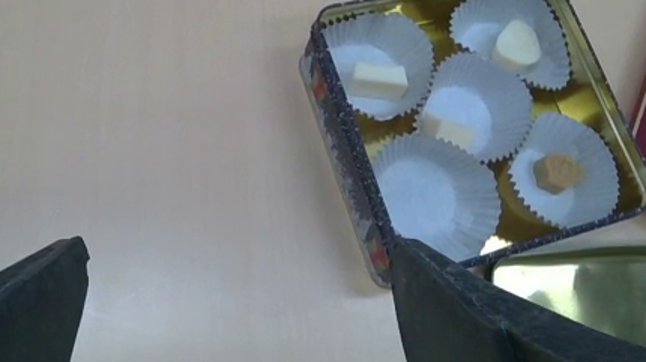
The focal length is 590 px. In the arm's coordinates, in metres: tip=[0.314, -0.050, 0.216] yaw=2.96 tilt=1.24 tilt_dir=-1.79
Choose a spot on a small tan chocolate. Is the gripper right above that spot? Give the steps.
Small tan chocolate: pixel (559, 173)
Spot straight below the gripper: (213, 334)
Offset right in the image: about 0.219 m
Offset up in the image: about 0.099 m
Image right, in the arm's axes = (cos(yaw), sin(yaw)) = (cos(2.96), sin(2.96)) = (-0.984, 0.181)
Image up, in the arm's axes = (-sin(yaw), cos(yaw)) = (-0.181, -0.984)
Move = offset right * image right + offset up * image up = 0.219 * (-0.984, 0.181) + 0.099 * (-0.181, -0.984) = (-0.233, -0.058) m
Goal = tip + move = (0.314, -0.050) + (-0.233, -0.058) = (0.081, -0.108) m
Distance to move = sqrt((-0.233)^2 + (-0.058)^2) = 0.240 m
Lined up (within 0.02 m)? 0.240 >= 0.02, so no
